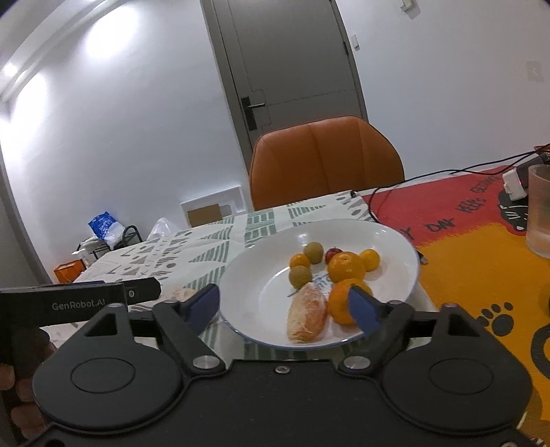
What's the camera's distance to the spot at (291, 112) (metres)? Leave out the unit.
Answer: 1.579
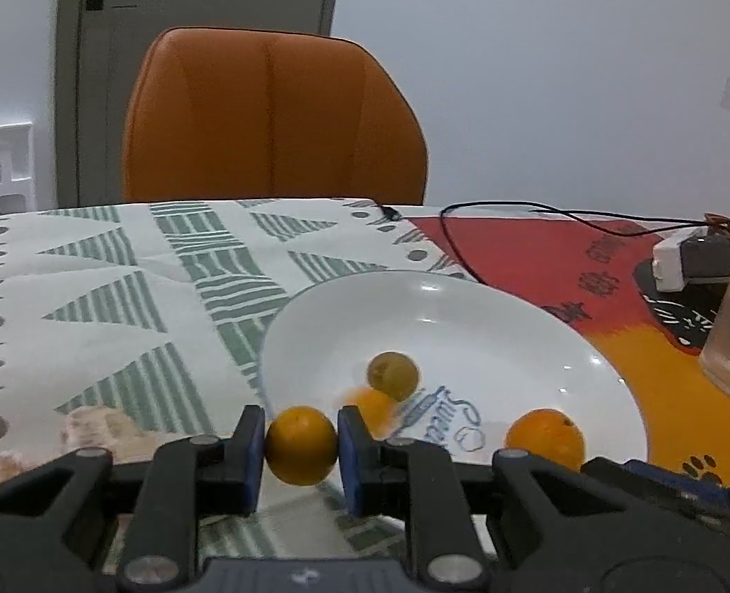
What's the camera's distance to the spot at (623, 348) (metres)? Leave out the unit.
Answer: 0.406
